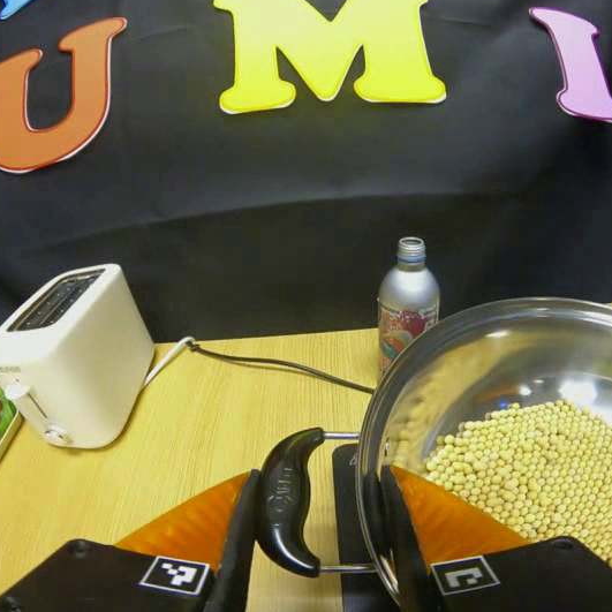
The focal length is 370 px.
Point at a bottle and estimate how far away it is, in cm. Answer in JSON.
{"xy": [407, 306], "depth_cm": 33.1}
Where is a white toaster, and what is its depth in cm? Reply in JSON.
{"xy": [69, 352], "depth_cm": 28.4}
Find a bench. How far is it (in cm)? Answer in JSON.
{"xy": [138, 473], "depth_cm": 30.6}
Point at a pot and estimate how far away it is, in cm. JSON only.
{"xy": [576, 438], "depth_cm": 20.0}
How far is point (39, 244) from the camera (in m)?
0.474
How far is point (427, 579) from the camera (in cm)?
7.0
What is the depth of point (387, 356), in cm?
37.5
